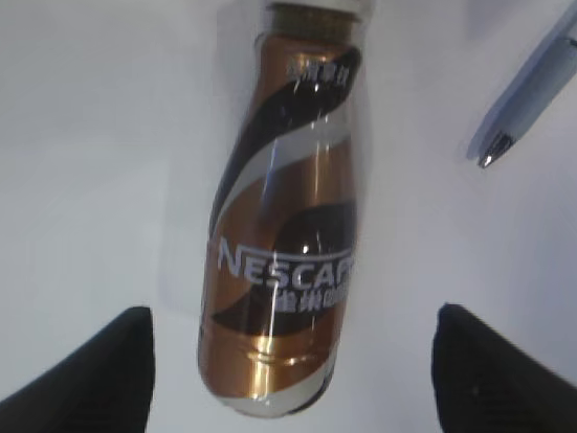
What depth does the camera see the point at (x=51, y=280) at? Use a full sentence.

The distance between the camera and the point at (x=51, y=280) comes out to 24.5 cm.

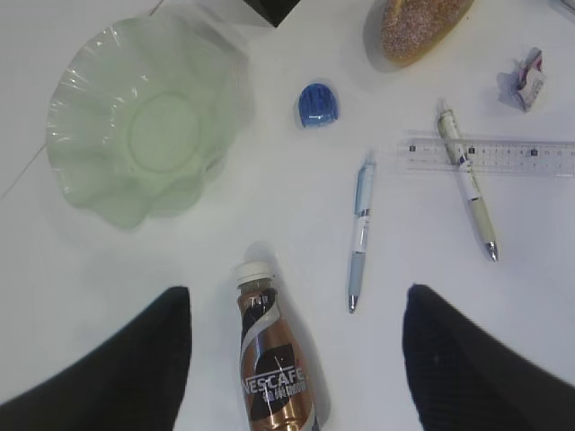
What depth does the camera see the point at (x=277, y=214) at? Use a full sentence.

The distance between the camera and the point at (x=277, y=214) comes out to 44.1 cm.

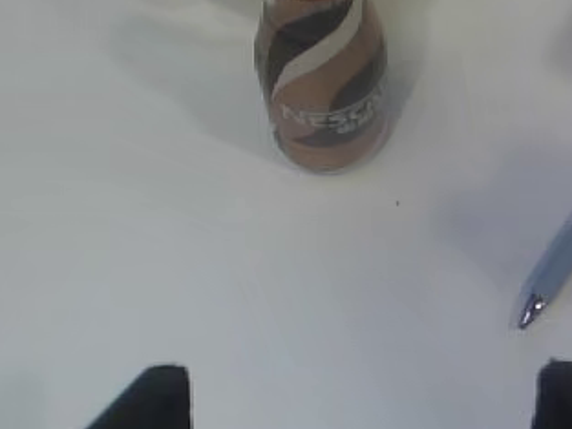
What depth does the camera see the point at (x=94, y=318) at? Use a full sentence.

The distance between the camera and the point at (x=94, y=318) comes out to 42.1 cm.

